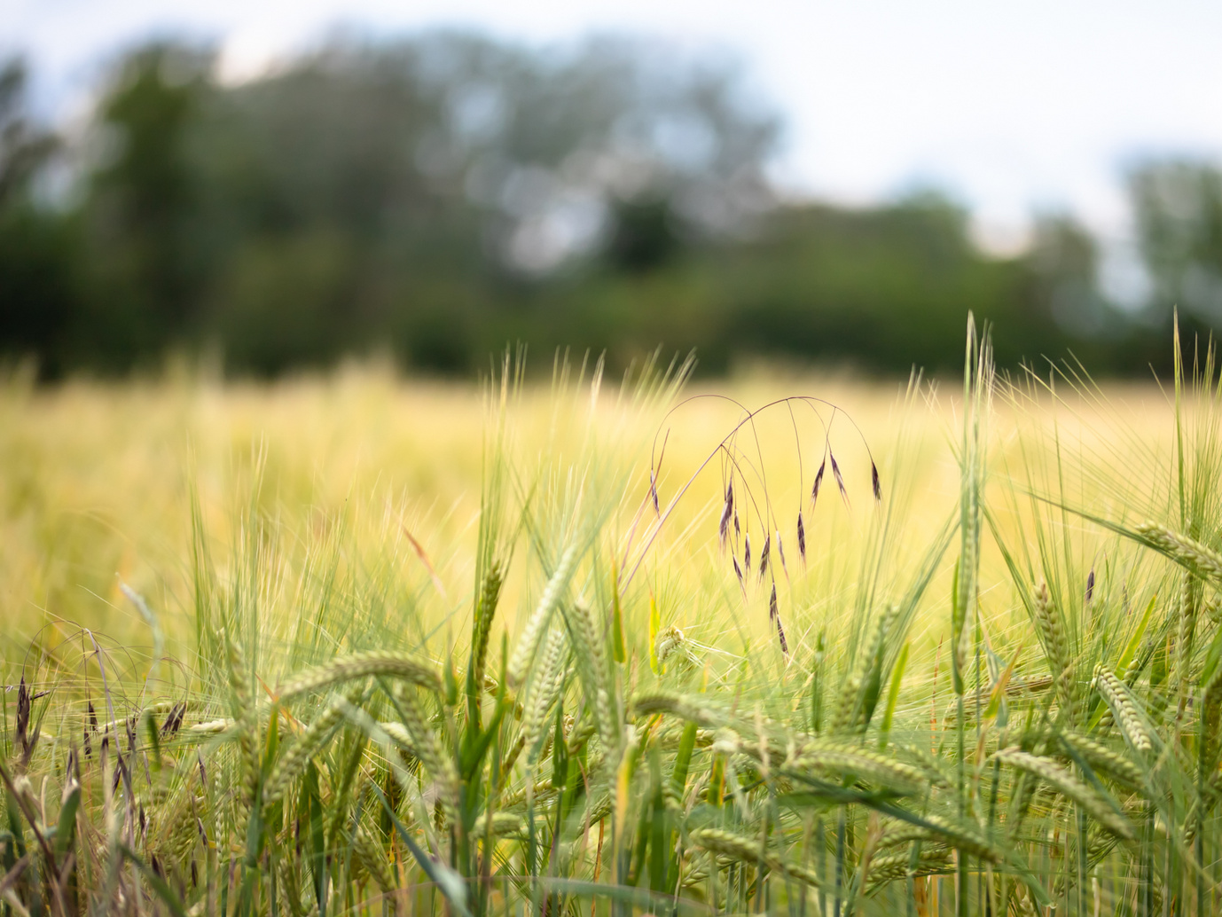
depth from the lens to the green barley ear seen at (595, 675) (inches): 19.6
